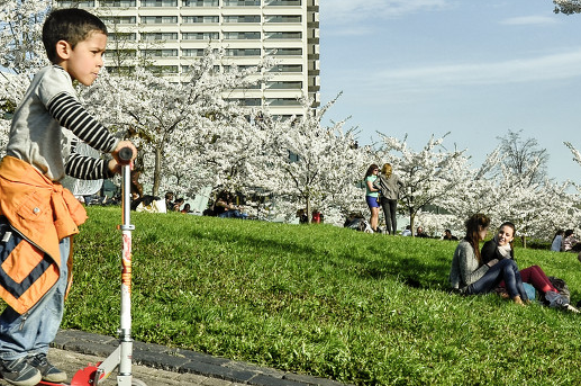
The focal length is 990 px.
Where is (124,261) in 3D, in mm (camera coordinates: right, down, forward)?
(-811, 336, 5054)

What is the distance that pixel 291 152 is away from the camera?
1495 inches

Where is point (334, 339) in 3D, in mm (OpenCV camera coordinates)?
(333, 1084, 7435)

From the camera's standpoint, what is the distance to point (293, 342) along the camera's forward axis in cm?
720

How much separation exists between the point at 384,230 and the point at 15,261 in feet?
69.6

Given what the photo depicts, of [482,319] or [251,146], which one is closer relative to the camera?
[482,319]

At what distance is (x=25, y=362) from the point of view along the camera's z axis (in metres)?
5.34

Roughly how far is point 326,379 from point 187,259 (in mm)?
4776

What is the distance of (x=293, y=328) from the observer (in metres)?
7.75

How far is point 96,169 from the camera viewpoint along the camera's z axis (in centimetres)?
517

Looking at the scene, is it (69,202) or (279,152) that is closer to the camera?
(69,202)

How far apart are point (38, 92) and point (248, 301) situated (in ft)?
13.8

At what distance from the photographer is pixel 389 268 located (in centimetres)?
1327

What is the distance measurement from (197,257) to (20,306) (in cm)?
626

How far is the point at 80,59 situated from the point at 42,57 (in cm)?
2232

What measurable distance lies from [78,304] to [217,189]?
1193 inches

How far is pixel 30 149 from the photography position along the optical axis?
206 inches

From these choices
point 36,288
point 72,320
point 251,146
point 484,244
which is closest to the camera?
point 36,288

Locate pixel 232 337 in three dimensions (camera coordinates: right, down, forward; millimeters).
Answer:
(-413, 1042, 7357)

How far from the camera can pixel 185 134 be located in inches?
1353

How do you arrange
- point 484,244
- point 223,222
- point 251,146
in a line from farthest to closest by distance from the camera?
point 251,146
point 223,222
point 484,244

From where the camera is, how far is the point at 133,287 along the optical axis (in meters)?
9.13
